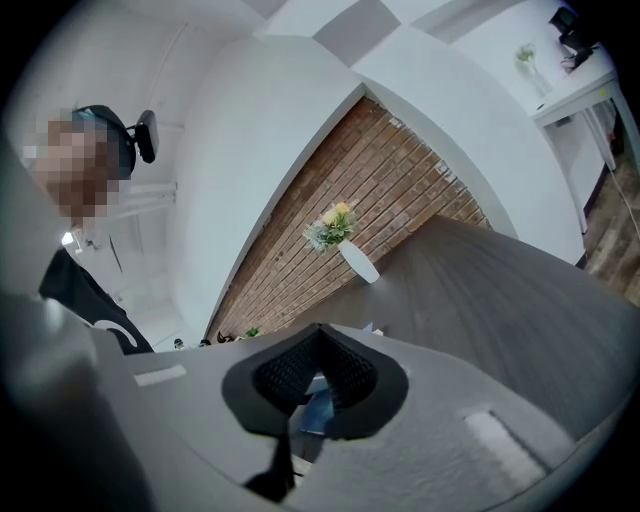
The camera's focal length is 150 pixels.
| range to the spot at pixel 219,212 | 102 cm |
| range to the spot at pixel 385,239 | 73 cm |
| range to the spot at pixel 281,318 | 127 cm |
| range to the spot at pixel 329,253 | 88 cm |
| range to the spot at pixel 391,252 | 69 cm |
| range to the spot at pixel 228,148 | 82 cm |
